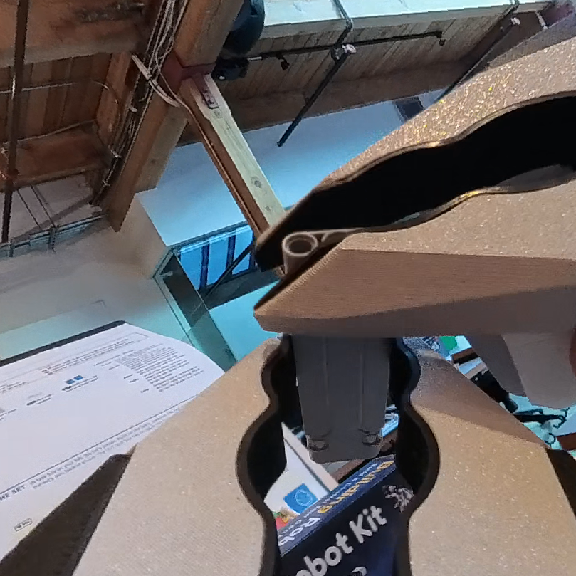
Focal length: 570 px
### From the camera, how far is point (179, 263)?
4874 millimetres

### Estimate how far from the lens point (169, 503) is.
83 millimetres

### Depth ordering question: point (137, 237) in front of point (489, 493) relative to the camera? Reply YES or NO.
NO

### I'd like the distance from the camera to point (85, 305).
4877 millimetres

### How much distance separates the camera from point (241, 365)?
119 millimetres

